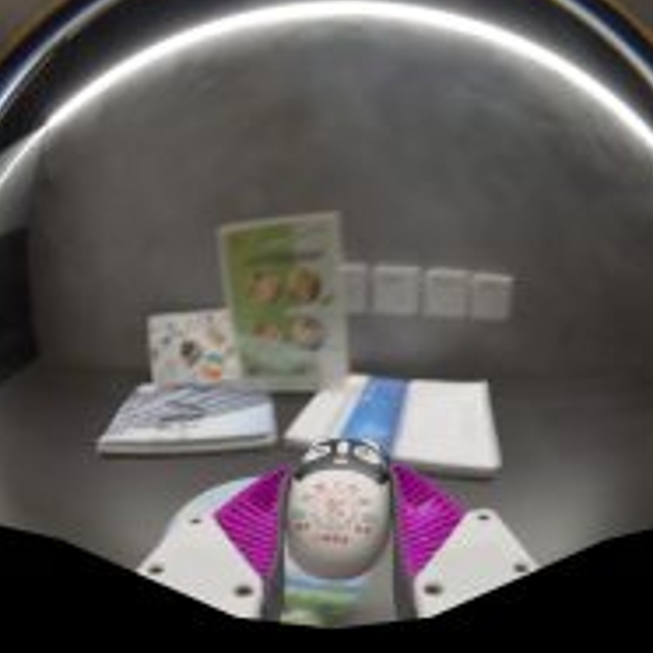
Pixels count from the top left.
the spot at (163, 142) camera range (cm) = 54.1
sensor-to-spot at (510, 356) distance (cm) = 59.8
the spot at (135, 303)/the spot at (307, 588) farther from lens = spot at (135, 303)
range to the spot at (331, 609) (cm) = 17.5
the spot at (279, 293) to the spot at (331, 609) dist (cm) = 47.2
